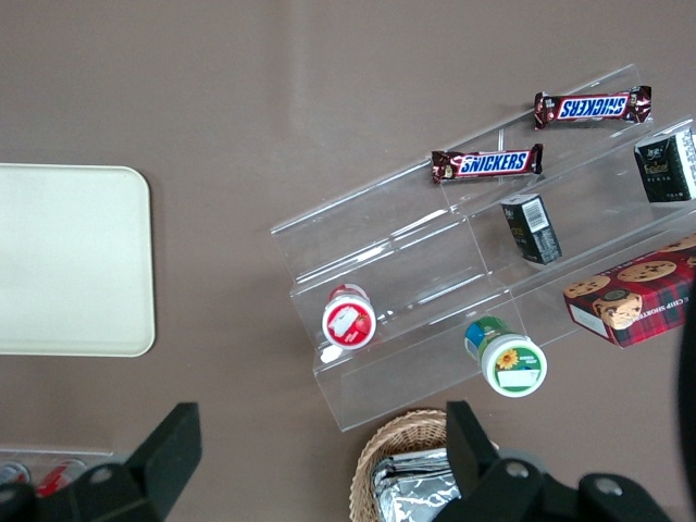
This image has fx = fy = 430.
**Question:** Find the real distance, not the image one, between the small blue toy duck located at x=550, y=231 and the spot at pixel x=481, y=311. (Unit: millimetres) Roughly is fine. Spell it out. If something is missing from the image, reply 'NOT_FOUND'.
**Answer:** NOT_FOUND

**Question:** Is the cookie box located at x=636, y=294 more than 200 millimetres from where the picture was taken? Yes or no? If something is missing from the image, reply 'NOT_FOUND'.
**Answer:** yes

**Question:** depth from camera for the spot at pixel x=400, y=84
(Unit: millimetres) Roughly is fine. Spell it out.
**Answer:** five hundred forty-one millimetres

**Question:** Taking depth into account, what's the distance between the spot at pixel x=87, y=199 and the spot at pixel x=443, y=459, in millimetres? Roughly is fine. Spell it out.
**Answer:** five hundred seventy millimetres

